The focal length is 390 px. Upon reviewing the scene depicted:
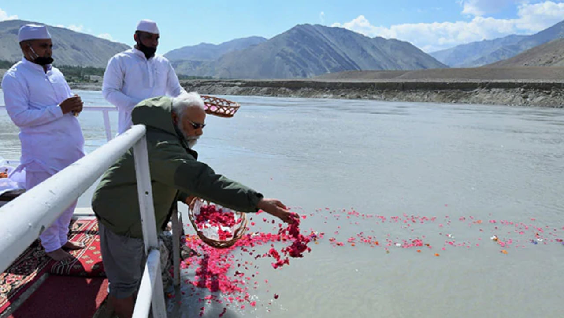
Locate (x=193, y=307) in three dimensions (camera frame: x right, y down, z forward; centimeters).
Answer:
(-68, 113, 301)

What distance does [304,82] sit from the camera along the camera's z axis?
47.2 meters

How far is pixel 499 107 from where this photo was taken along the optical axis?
27.1 metres

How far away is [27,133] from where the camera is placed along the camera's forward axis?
2934 millimetres

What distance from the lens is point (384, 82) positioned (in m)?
41.1

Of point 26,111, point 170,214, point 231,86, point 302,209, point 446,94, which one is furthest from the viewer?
point 231,86

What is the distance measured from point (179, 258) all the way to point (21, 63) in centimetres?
184

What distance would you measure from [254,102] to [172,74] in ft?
95.6

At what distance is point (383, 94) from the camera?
39.4m

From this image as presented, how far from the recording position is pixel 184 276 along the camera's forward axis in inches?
134

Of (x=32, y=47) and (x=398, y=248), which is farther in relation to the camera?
(x=398, y=248)

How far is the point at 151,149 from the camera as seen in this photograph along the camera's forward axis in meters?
1.79

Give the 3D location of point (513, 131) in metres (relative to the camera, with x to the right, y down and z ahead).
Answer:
(8.34, -0.98, 14.16)

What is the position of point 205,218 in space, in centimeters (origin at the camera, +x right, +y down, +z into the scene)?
(-61, 47, 313)

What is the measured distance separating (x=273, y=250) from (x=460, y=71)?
194ft

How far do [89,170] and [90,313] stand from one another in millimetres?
1902

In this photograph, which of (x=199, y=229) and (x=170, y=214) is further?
(x=199, y=229)

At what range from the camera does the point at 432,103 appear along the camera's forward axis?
33.2 m

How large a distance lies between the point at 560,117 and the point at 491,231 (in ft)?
65.0

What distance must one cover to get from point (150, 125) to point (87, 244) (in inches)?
75.5

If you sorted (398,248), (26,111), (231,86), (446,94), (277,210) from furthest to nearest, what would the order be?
(231,86) > (446,94) > (398,248) > (26,111) > (277,210)

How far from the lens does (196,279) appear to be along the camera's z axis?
3.37 metres

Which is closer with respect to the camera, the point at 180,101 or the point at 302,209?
the point at 180,101
